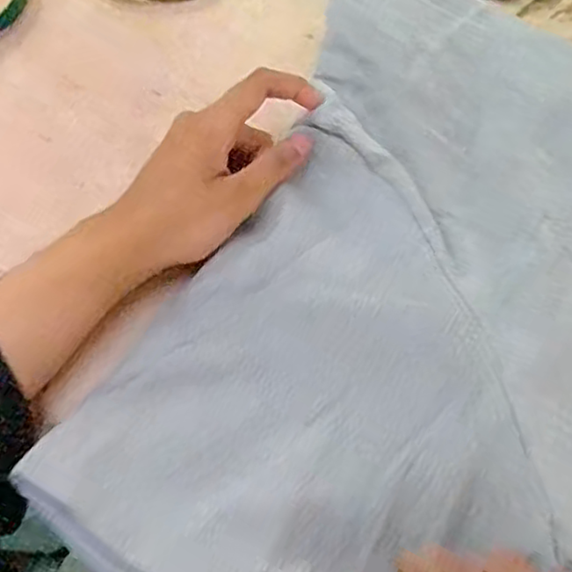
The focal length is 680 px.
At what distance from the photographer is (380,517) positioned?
0.316 m

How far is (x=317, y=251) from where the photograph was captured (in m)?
0.365

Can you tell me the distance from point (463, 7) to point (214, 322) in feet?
0.840

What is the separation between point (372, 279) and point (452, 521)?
0.386 feet

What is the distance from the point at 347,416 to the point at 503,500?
7.5cm

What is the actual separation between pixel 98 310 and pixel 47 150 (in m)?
0.152

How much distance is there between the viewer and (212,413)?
0.335 metres

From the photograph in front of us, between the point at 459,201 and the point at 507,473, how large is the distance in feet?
0.453

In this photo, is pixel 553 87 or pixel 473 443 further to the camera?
pixel 553 87

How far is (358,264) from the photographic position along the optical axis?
0.360 m

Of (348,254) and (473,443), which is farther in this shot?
(348,254)

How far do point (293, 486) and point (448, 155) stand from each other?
195mm

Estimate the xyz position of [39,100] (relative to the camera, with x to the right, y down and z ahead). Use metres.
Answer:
(-0.176, -0.132, 0.470)

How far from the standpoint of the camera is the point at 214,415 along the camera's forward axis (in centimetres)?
33.5

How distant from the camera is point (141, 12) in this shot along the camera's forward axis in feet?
1.604

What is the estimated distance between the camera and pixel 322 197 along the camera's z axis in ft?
1.236

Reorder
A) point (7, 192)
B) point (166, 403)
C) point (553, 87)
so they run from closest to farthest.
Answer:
point (166, 403)
point (553, 87)
point (7, 192)

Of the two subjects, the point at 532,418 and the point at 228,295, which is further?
the point at 228,295

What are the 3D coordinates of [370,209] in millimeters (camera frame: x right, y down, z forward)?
(45, -42, 372)

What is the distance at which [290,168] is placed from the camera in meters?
0.374

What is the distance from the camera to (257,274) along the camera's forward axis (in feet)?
1.195

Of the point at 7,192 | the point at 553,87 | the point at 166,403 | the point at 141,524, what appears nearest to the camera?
the point at 141,524

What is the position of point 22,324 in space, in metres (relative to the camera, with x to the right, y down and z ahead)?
(-0.133, 0.020, 0.339)
